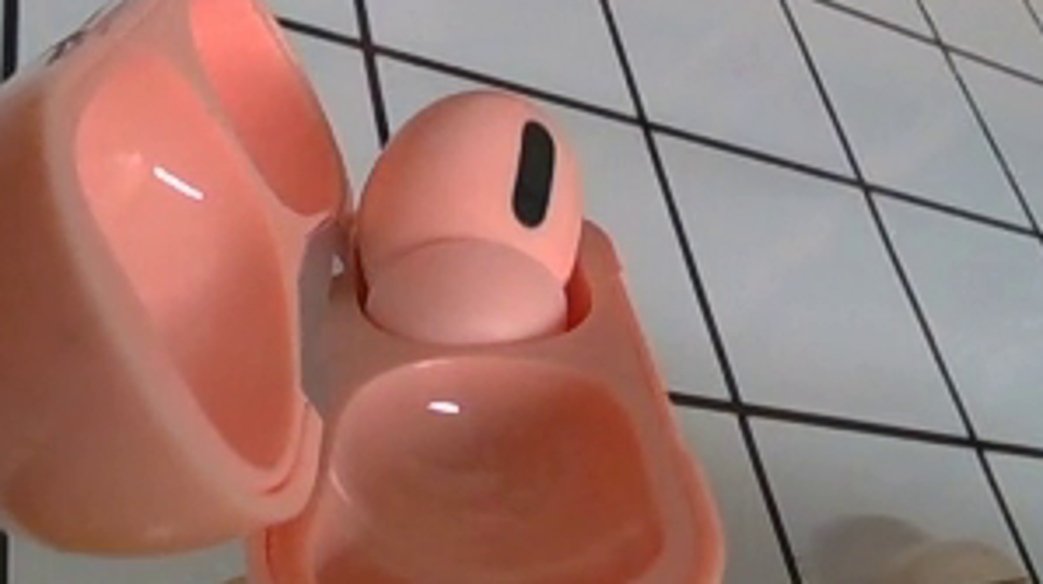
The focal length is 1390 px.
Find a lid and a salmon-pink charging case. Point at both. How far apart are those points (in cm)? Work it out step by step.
Lid: at (106, 264), depth ≈ 5.2 cm
Salmon-pink charging case: at (131, 344), depth ≈ 5.1 cm
Difference across the image ≈ 0.3 cm
Depth difference = 5.2 − 5.1 = 0.1 cm
Distance = √(difference across the image² + depth difference²) = √(0.3² + 0.1²) = 0.3 cm
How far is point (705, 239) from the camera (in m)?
0.414
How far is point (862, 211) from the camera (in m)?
0.473
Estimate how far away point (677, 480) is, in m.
0.069
